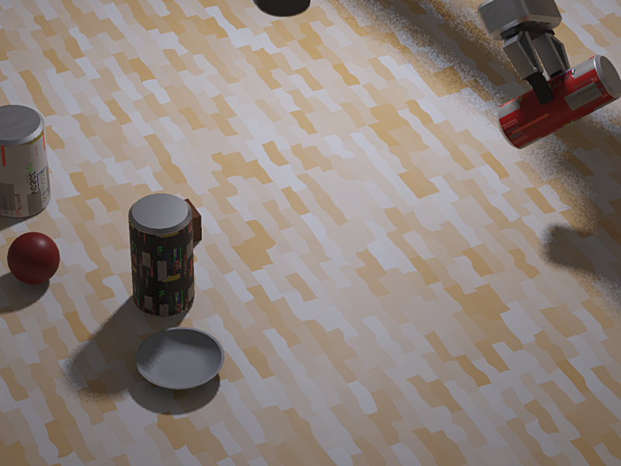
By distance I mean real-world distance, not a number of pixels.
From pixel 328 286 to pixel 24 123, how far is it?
38.2 cm

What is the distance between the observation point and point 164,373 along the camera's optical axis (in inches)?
78.01

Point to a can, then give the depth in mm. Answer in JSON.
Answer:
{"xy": [567, 106], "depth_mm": 2071}

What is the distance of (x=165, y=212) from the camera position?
1.996m

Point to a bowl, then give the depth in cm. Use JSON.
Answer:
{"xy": [179, 358], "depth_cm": 200.0}

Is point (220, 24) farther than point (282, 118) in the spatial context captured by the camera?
Yes

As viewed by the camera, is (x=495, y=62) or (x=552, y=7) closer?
(x=552, y=7)

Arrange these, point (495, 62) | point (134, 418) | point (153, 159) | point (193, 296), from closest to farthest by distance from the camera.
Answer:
point (134, 418) → point (193, 296) → point (153, 159) → point (495, 62)

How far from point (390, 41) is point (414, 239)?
1.285 ft

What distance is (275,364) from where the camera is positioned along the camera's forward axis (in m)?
2.000

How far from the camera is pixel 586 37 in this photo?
2472 millimetres

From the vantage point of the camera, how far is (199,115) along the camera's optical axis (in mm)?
2331

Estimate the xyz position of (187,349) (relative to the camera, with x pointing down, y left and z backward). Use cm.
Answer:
(12.1, 12.8, -201.0)

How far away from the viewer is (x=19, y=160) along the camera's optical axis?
212.1cm

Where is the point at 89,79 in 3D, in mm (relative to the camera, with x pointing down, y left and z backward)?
(-189, 273, -2385)

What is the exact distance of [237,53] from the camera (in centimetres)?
243.2

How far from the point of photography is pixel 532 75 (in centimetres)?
206.5

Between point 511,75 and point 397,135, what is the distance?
0.633 ft

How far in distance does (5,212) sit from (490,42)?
680 millimetres
